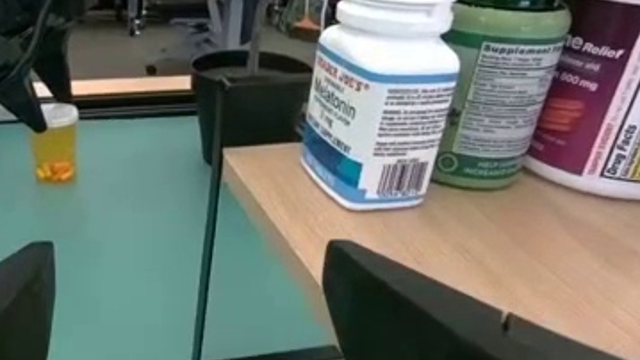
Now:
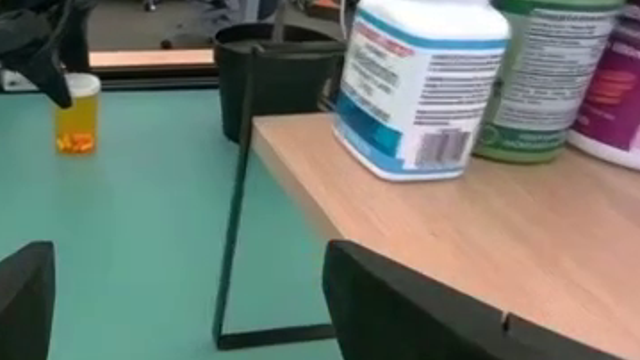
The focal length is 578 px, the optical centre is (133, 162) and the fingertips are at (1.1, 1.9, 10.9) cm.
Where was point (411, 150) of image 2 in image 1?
[372, 180]
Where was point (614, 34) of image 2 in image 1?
[561, 64]
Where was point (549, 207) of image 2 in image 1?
[506, 232]
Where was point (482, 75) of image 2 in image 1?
[435, 108]
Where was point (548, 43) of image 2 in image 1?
[498, 75]
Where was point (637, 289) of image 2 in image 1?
[585, 312]
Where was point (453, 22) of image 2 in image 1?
[405, 57]
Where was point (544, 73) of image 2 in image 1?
[497, 103]
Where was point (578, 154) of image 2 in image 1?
[535, 178]
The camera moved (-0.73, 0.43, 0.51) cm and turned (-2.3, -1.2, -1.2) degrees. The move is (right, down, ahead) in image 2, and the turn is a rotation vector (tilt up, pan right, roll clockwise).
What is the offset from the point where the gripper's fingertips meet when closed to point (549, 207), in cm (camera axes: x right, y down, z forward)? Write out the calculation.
In image 1: (506, 232)
Lens distortion: small
Corrected for the turn = (506, 232) rotated by (2.3, 1.2, 1.2) degrees = (520, 217)
Disparity in x = 520 - 549 = -29 px
Pixels from centre = 520 - 133 = 387 px
Depth = (focal length × move right - pixels from centre × move ahead) / disparity = (578 × (-0.73) - 387 × 0.51) / (-29) = (-421.94 - 197.37) / (-29) = -619.31 / (-29) = 21.4 cm
Right of the camera ≈ 15.6 cm
Down from the camera ≈ 1.7 cm
Offset = (right, down, depth) - fingertips = (15.6, 1.7, 21.4) - (1.1, 1.9, 10.9) = (14.5, -0.2, 10.5) cm
Between the fingers? no
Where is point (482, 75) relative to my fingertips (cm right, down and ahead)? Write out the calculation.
In image 1: (435, 108)
Lens distortion: small
Corrected for the turn = (435, 108) rotated by (2.3, 1.2, 1.2) degrees = (453, 90)
Disparity in x = 453 - 482 = -29 px
Pixels from centre = 453 - 133 = 320 px
Depth = (focal length × move right - pixels from centre × move ahead) / disparity = (578 × (-0.73) - 320 × 0.51) / (-29) = (-421.94 - 163.2) / (-29) = -585.14 / (-29) = 20.2 cm
Right of the camera = (x - centre x) × depth / focal length = (482 - 133) × 20.2 / 578 = 12.2 cm
Down from the camera = (y - centre y) × depth / focal length = (75 - 162) × 20.2 / 578 = -3.0 cm
Offset = (right, down, depth) - fingertips = (12.2, -3.0, 20.2) - (1.1, 1.9, 10.9) = (11.1, -4.9, 9.3) cm
Between the fingers? no
